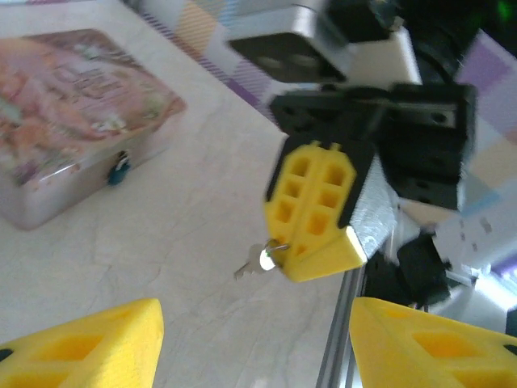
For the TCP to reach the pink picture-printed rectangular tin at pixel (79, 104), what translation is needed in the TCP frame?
19.4 centimetres to the left, 0.9 centimetres up, 29.1 centimetres forward.

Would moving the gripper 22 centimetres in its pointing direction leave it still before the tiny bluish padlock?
Yes.

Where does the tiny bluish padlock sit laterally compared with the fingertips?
16.6 centimetres to the left.

